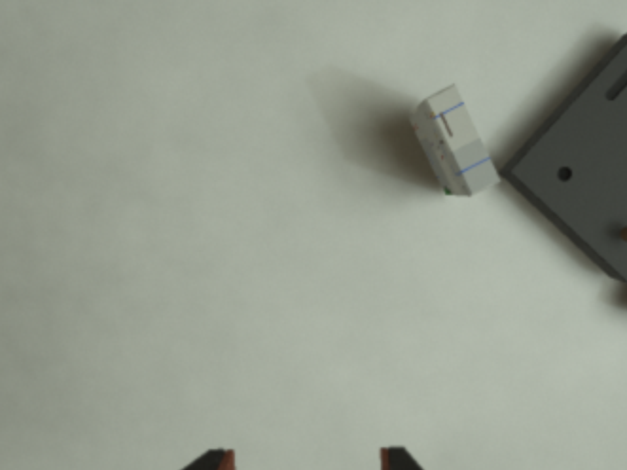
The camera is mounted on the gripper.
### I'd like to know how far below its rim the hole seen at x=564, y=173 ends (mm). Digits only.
6

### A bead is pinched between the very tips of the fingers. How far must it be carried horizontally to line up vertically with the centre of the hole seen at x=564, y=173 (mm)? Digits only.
103

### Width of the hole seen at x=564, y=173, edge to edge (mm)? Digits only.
6

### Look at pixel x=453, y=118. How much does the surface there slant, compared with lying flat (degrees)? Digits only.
0

